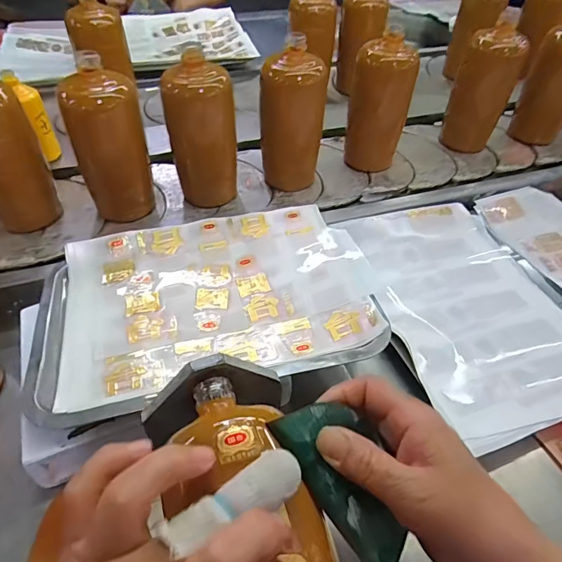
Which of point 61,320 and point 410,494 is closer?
point 410,494

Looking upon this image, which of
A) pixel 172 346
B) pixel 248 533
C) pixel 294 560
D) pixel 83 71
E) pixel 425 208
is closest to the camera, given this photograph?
pixel 248 533

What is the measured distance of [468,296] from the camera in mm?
485

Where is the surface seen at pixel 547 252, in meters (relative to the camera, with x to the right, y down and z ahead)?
(0.347, -0.037, 0.548)

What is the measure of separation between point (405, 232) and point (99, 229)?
0.394 meters

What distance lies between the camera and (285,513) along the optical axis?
0.205 m

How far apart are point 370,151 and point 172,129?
0.288 m

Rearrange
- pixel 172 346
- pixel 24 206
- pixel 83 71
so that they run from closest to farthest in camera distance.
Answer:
pixel 172 346 → pixel 83 71 → pixel 24 206

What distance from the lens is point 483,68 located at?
591 mm

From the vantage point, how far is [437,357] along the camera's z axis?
0.417m

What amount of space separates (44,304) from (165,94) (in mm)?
263

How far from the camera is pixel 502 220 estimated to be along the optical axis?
0.581 metres

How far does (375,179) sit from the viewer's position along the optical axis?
0.621m

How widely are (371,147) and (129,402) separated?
480 millimetres

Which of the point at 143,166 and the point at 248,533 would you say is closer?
the point at 248,533

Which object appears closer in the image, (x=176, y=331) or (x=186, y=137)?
(x=176, y=331)

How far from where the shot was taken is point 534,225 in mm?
586

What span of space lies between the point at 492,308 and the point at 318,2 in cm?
56.9

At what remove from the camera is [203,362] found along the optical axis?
0.903ft

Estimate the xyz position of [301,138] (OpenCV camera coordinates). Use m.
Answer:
(0.027, -0.185, 0.546)

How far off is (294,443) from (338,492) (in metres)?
0.035

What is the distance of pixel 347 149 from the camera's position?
648 millimetres

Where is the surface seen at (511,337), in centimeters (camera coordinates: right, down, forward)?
(24.5, 6.0, 44.6)
